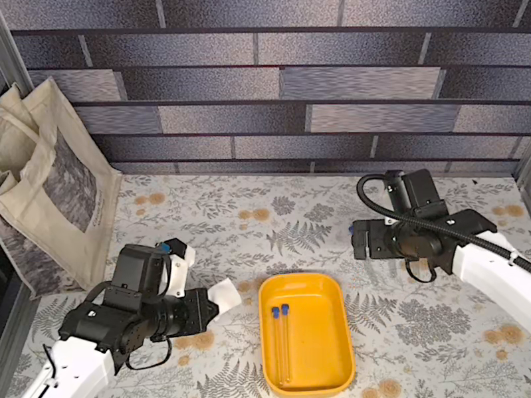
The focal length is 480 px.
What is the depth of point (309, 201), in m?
1.191
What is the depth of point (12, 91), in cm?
100.9
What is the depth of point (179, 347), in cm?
94.5
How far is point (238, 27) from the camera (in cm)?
97.6
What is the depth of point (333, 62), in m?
1.044
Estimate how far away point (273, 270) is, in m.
1.060
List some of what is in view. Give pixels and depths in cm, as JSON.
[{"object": "beige canvas tote bag", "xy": [48, 193], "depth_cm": 92.2}]
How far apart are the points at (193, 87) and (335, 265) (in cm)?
50.9
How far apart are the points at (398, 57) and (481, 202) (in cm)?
42.2
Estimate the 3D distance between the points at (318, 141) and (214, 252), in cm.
38.4
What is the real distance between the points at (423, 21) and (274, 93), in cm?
34.5
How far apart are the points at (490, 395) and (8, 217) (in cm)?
91.7
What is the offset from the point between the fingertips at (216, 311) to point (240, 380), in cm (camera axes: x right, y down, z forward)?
3.4, 14.7, 9.8
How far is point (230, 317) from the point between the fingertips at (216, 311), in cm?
18.5
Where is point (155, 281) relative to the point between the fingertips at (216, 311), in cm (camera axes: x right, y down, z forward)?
-6.4, -7.2, -16.2
